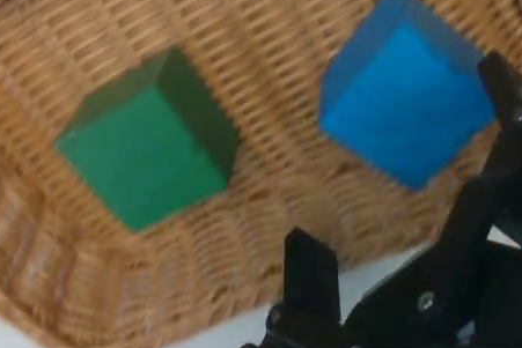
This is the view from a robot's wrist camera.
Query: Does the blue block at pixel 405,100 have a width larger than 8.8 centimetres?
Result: no
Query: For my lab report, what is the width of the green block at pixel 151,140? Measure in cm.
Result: Something like 6.5 centimetres.
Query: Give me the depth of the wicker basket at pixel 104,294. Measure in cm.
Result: Looks like 36.0 centimetres.
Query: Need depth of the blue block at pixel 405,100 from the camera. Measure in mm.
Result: 261 millimetres from the camera.
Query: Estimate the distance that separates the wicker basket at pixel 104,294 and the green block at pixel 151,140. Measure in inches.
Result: Approximately 4.7 inches.
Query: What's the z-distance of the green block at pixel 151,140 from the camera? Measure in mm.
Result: The depth is 270 millimetres.
